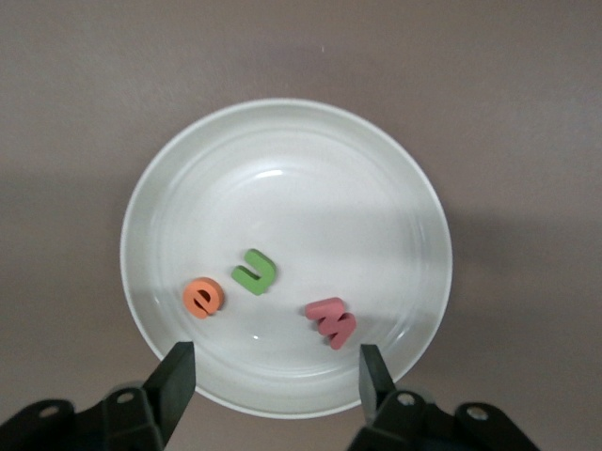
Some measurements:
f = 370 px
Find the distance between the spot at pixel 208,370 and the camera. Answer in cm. 24.4 cm
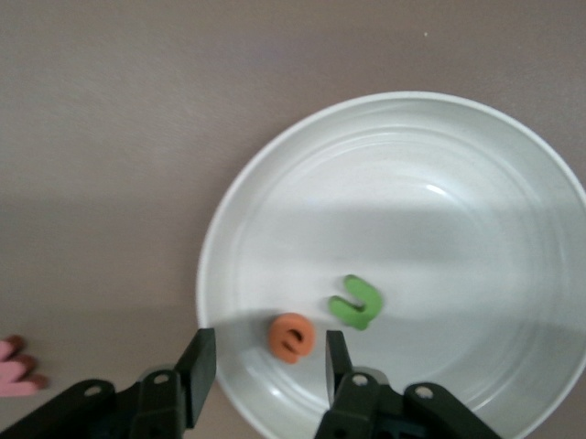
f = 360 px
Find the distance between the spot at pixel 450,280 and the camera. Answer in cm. 19.2 cm
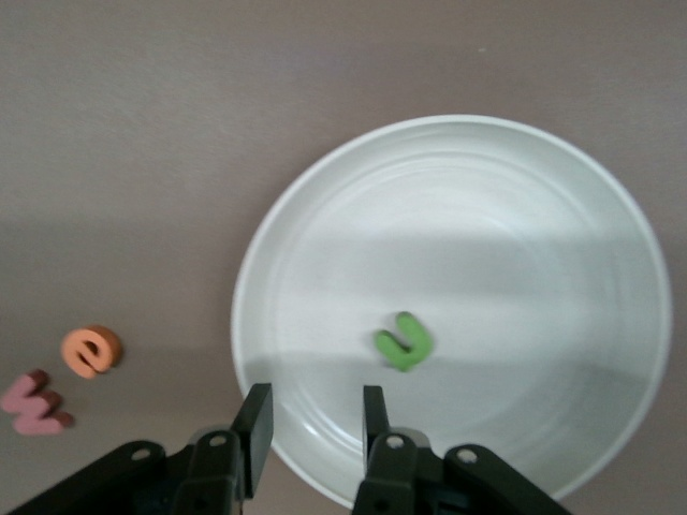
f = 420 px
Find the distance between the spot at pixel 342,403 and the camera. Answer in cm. 21.8 cm
